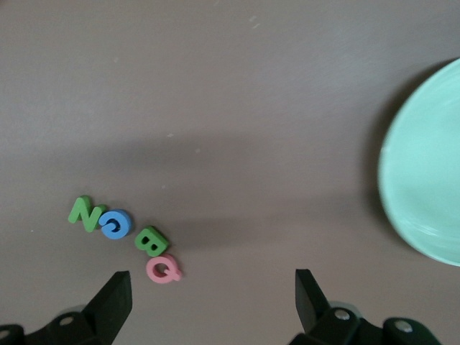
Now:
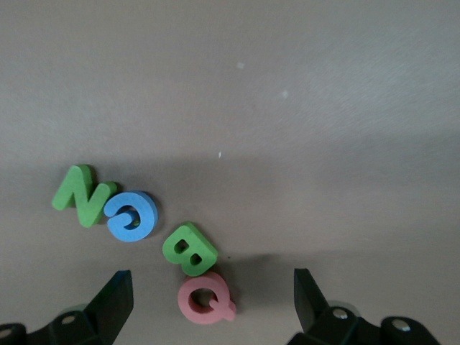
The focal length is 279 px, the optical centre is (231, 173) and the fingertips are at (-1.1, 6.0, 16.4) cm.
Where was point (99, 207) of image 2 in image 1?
[96, 220]
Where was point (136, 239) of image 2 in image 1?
[119, 237]
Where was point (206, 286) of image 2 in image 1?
[162, 262]
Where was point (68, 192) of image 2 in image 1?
[77, 212]
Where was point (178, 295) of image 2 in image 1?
[146, 268]
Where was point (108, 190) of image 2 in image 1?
[100, 210]
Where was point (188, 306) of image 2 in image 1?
[152, 274]
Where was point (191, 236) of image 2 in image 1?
[150, 234]
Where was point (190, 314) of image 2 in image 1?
[154, 278]
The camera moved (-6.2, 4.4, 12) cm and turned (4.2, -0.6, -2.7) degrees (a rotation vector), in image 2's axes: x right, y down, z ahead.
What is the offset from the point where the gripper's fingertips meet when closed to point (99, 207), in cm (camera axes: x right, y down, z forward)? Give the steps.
Match in image 1: (96, 220)
Lens distortion: small
Corrected for the turn = (96, 220) rotated by (-4.2, 0.6, 2.7) degrees = (95, 235)
Disparity in y = 235 - 207 = 28 px
Pixels from centre = 235 - 173 = 62 px
Depth = (focal length × move down - pixels from centre × move ahead) / disparity = (279 × 4.4 - 62 × 12) / 28 = (1227.6 - 744) / 28 = 483.6 / 28 = 17.3 cm
Right of the camera = (x - centre x) × depth / focal length = (99 - 231) × 17.3 / 279 = -8.2 cm
Down from the camera = (y - centre y) × depth / focal length = (207 - 173) × 17.3 / 279 = 2.1 cm
From the fingertips = (right, down, depth) - fingertips = (-8.2, 2.1, 17.3) - (-1.1, 6.0, 16.4) = (-7.1, -3.9, 0.9) cm
Between the fingers? no
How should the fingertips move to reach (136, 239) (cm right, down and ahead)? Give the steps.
Match in image 1: (119, 237)
Lens distortion: small, but there's too little parallax to triangulate reliably
Depth by eye ≈ 17.2 cm
Right of the camera = (x - centre x) × depth / focal length = (136 - 231) × 17.2 / 279 = -5.9 cm
Down from the camera = (y - centre y) × depth / focal length = (239 - 173) × 17.2 / 279 = 4.1 cm
From the fingertips = (right, down, depth) - fingertips = (-5.9, 4.1, 17.2) - (-1.1, 6.0, 16.4) = (-4.8, -1.9, 0.8) cm
Between the fingers? no
